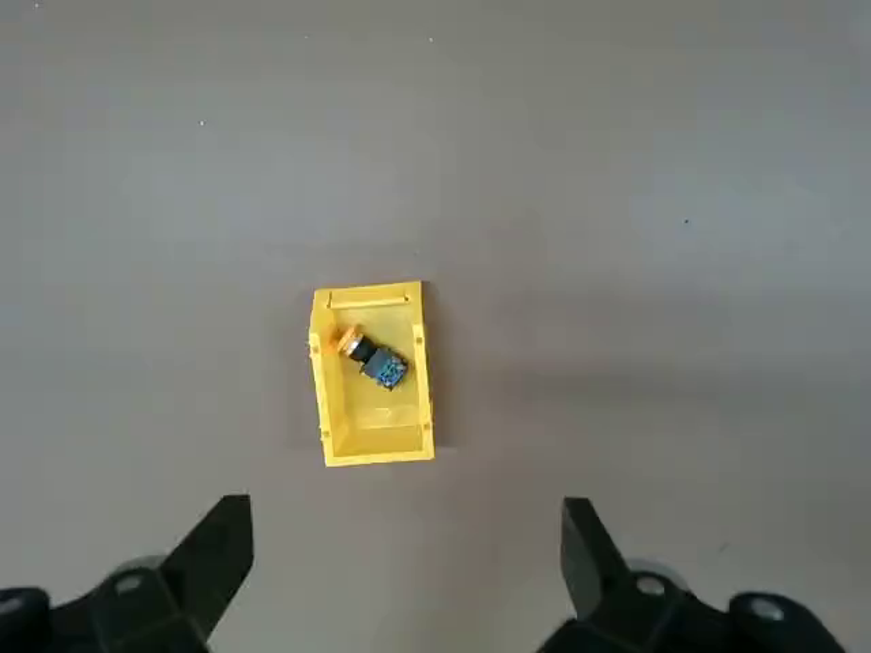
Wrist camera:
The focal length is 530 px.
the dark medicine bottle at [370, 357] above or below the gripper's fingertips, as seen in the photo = above
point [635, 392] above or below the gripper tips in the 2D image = above
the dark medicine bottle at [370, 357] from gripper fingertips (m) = 0.432
